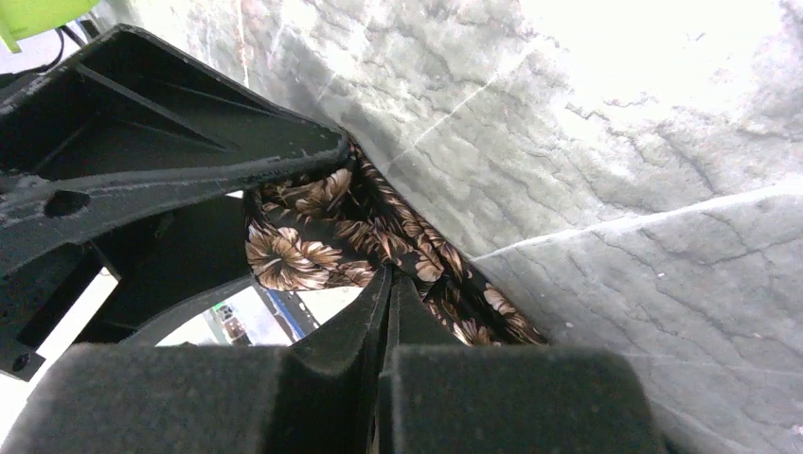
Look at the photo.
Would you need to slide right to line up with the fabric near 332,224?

no

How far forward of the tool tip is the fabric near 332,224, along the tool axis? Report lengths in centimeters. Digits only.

0.8

